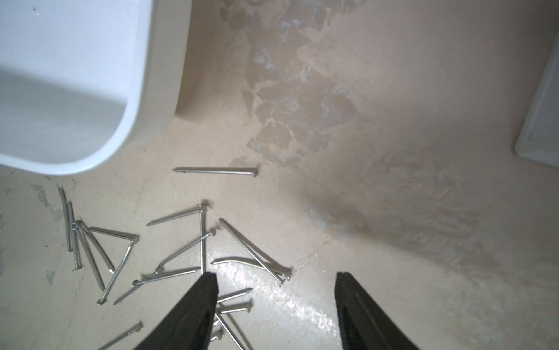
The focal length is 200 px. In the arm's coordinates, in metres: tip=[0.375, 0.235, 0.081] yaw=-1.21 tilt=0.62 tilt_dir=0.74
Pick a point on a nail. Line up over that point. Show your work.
Nail: at (102, 300)
Spot straight below the gripper: (297, 249)
Offset right in the picture ≈ -0.211 m
Offset up in the picture ≈ -0.066 m
Picture right, in the arm's axes = (cos(yaw), sin(yaw)) = (cos(-1.21), sin(-1.21)) = (0.353, -0.936)
Picture up, in the arm's axes = (-sin(yaw), cos(yaw)) = (0.936, 0.353)
Move = offset right * picture right + offset up * picture up = -0.211 * (0.353, -0.936) + (-0.066) * (0.936, 0.353) = (-0.136, 0.174) m
New position = tip + move = (0.375, 0.235) + (-0.136, 0.174) = (0.239, 0.409) m
Distance to move = sqrt((-0.136)^2 + 0.174^2) = 0.221 m
Already lined up (within 0.02 m)? 0.221 >= 0.02, so no
